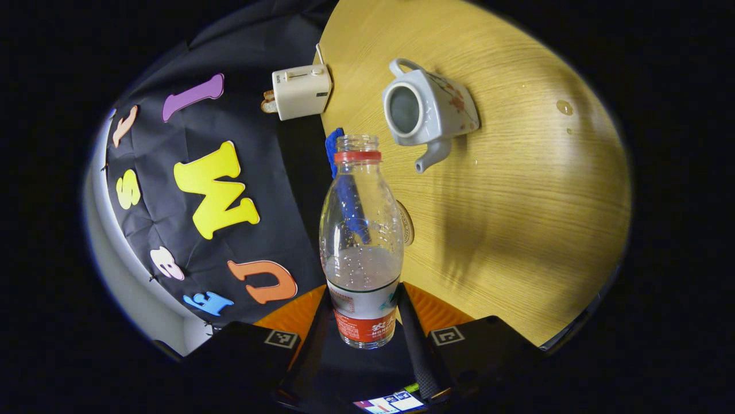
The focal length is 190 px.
Q1. Looking at this photo, what's the depth of the surface at (246, 255), in inches?
A1. 21.4 inches or so.

Q2. Please verify whether the lens is less than 3 inches from the surface at (295, 309).
A2. No.

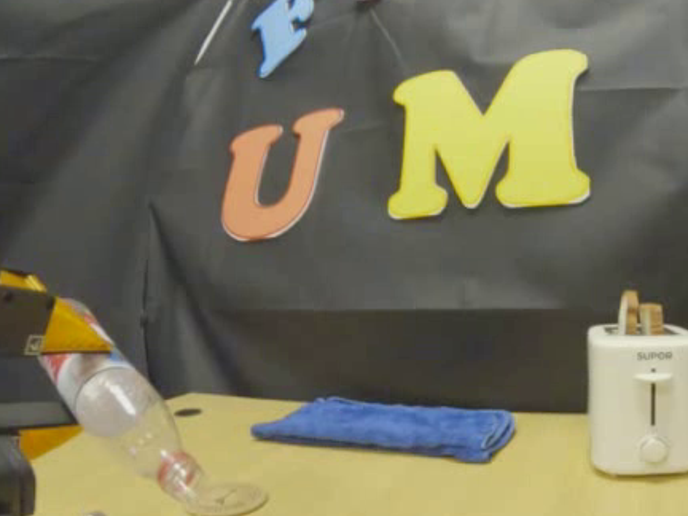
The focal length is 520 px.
Q3. Looking at this photo, what's the depth of the white toaster at (647, 398), in inches?
A3. 15.4 inches or so.

Q4. Please verify whether the lens is less than 7.3 inches from the coaster at (223, 502).
A4. No.

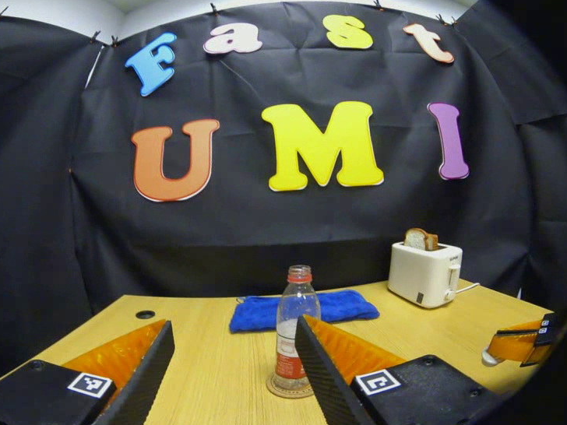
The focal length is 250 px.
Q5. Looking at this photo, what's the depth of the surface at (308, 395), in inches?
A5. 9.7 inches or so.

Q6. Please verify whether the lens is less than 12 inches from the surface at (441, 166).
A6. No.

